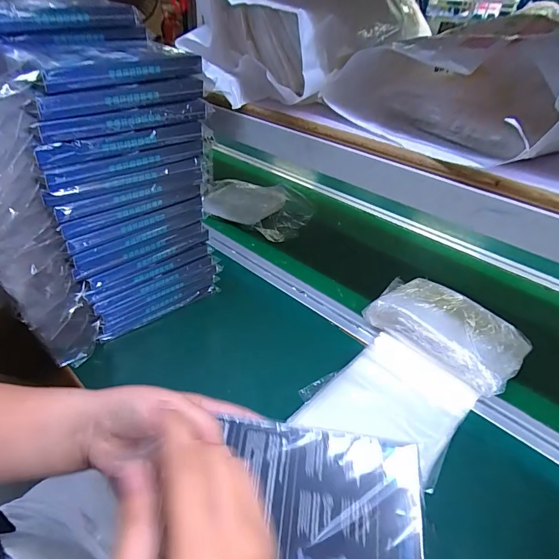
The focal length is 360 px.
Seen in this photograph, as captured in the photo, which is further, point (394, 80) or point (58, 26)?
point (394, 80)

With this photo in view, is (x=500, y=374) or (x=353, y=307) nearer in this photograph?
(x=500, y=374)

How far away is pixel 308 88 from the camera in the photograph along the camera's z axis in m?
0.43

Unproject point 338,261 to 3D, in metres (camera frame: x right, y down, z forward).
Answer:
(0.108, -0.032, 0.675)

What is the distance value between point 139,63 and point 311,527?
408 mm

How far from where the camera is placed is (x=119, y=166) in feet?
1.11

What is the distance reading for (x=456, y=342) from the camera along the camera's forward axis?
0.43 meters

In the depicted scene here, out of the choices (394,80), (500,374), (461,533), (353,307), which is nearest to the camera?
(461,533)

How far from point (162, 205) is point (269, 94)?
251mm

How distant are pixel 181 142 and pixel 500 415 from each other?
465 millimetres

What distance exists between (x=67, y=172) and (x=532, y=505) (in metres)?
0.52

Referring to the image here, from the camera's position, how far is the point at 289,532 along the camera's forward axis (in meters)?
0.22

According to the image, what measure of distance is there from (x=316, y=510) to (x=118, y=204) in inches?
12.77

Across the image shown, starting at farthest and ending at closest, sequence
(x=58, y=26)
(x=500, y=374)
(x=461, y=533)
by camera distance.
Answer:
1. (x=500, y=374)
2. (x=58, y=26)
3. (x=461, y=533)

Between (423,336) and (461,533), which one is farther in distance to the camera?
(423,336)

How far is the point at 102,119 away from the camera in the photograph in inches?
12.42

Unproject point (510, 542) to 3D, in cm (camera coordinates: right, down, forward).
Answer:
(19.8, 22.8, 31.0)

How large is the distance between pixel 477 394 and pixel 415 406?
0.241ft

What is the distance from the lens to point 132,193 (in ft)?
1.20

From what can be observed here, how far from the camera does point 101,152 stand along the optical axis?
325mm

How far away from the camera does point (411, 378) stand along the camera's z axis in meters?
0.43

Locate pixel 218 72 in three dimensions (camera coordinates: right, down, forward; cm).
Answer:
(-8.5, -28.3, 50.3)

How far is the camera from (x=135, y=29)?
40.7 cm
